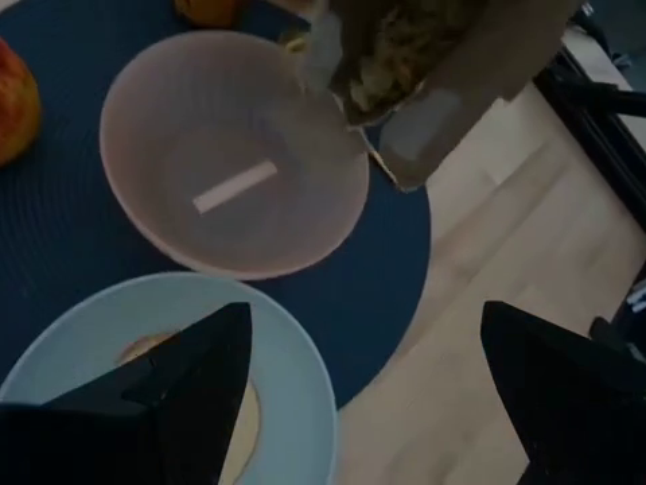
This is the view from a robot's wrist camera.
Less than 48 cm from the camera: is that where the point at (413, 139) is?
[A] Yes
[B] No
Answer: A
I need to know: is the point at (57, 324) nearer the camera than the point at (497, 350) is?
[A] No
[B] Yes
Answer: A
What's the distance to the point at (147, 264) from the camera position?
[A] 30 cm
[B] 16 cm
Answer: A
What's the depth to the point at (190, 294)?
[A] 29 cm
[B] 21 cm
Answer: A
Looking at this photo, what's the depth of the point at (526, 119)?
[A] 51 cm
[B] 149 cm
[C] 87 cm
[D] 254 cm
Answer: A
Range to the point at (263, 267)?
[A] 57 cm
[B] 28 cm
Answer: B
